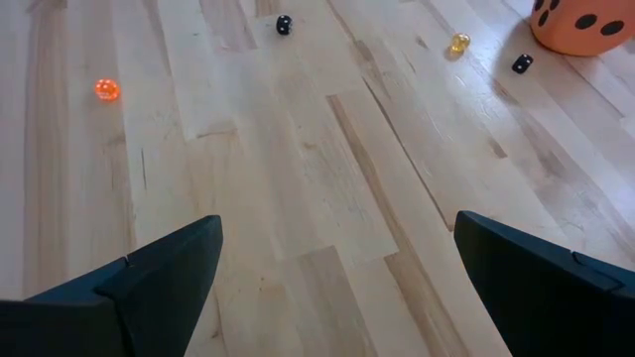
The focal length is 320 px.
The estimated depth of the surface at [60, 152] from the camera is 25.9 cm.
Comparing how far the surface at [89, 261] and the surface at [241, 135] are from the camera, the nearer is the surface at [89, 261].
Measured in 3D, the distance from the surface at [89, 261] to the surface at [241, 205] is 10.9 cm.
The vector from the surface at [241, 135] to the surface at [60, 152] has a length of 14.6 cm.
